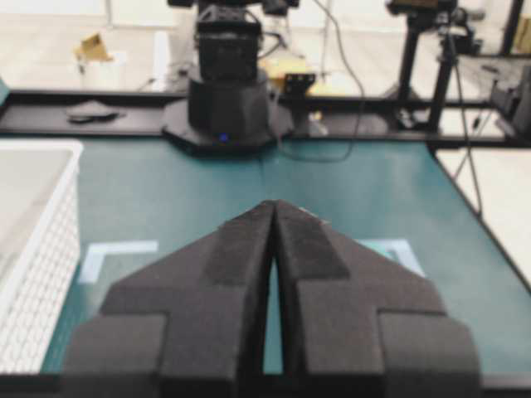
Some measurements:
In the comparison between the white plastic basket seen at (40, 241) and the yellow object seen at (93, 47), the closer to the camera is the white plastic basket.
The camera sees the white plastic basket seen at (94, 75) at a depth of 235cm.
